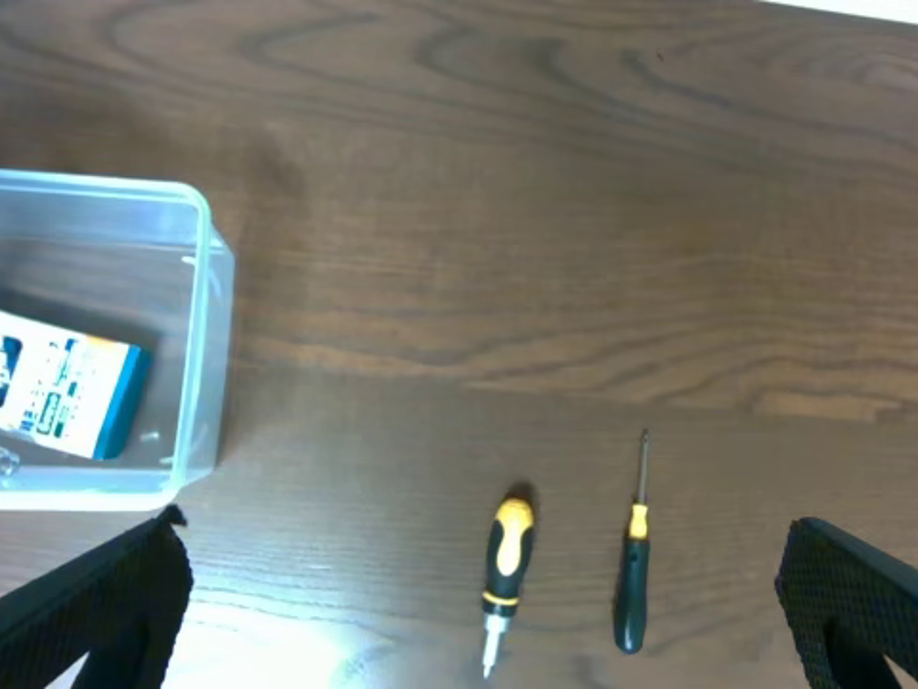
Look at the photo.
Q: lateral offset of the screwdriver at <630, 590> from the end effector's fingertips. I need it in cm.
10.4 to the right
At what distance from the camera does the screwdriver at <630, 590> appear in cm? Number only.
42.9
